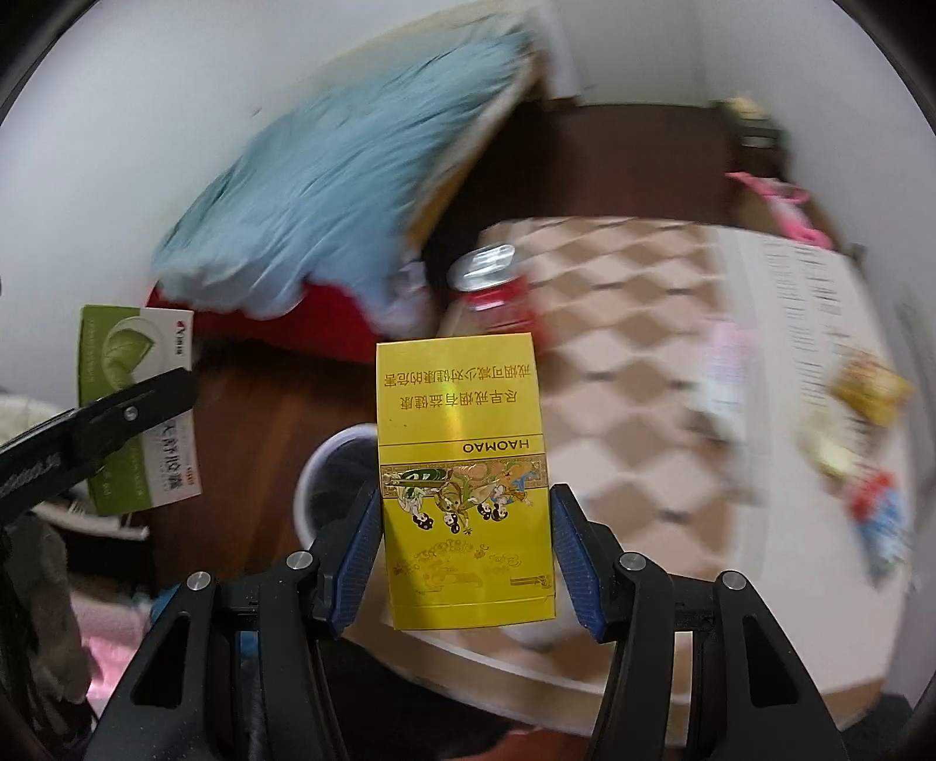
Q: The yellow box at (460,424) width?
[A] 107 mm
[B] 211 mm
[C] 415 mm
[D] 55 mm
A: D
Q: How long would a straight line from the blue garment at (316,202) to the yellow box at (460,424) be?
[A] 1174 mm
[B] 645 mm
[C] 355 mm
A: B
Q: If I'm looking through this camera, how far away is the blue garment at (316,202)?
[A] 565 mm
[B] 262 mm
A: A
